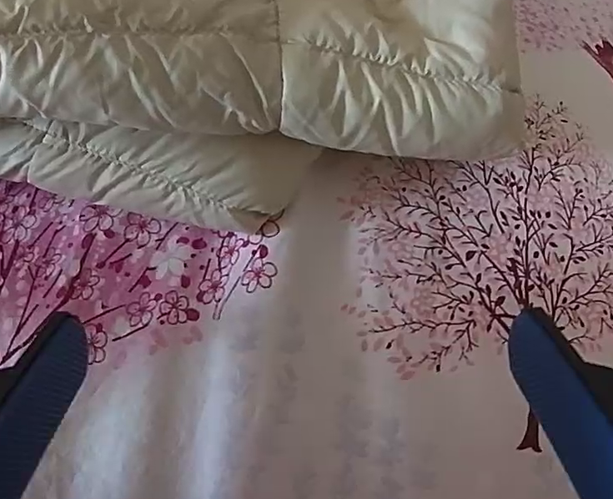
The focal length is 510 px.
the point at x=423, y=93 camera range (cm):
14.9
distance from camera to the point at x=416, y=133 (cm):
15.6
the point at x=339, y=87 depth from viewpoint (cm):
14.6
sensor-to-point at x=349, y=48 distance (cm):
14.5
the point at x=379, y=314 z-depth (cm):
16.4
the point at x=579, y=83 or the point at x=319, y=90 in front:
point at x=319, y=90
the point at x=423, y=93 distance from the point at x=349, y=48 (cm):
2.6
